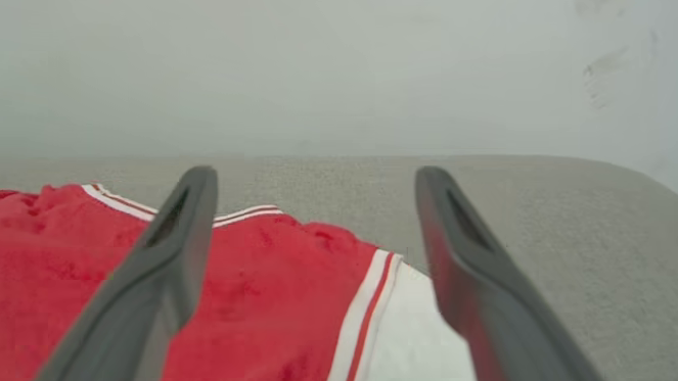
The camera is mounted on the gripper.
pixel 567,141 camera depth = 65 cm
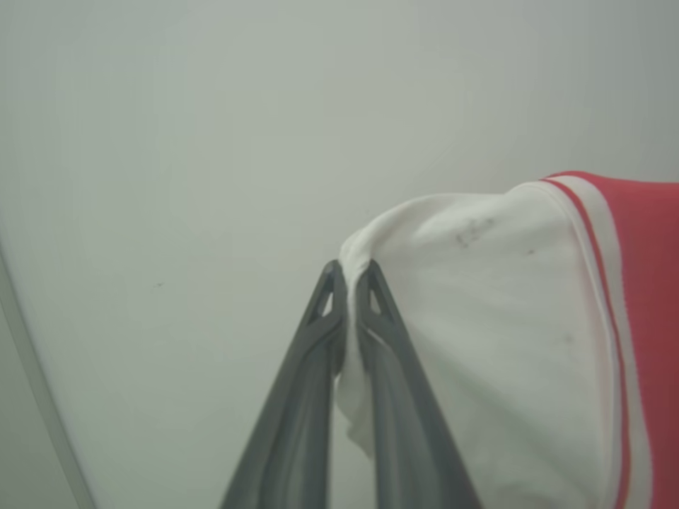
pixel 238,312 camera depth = 67 cm
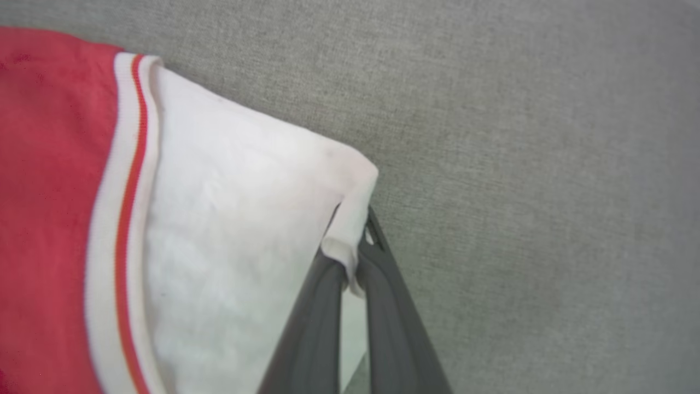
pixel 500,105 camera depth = 14 cm
